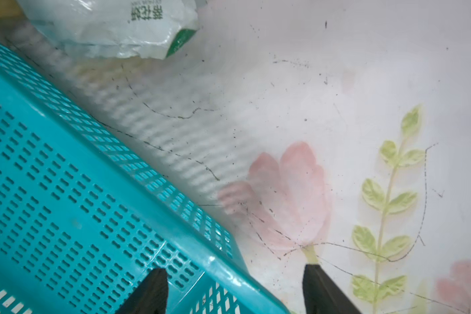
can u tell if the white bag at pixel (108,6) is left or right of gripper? left
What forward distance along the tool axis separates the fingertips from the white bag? 106 mm
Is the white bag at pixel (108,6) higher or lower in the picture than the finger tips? higher
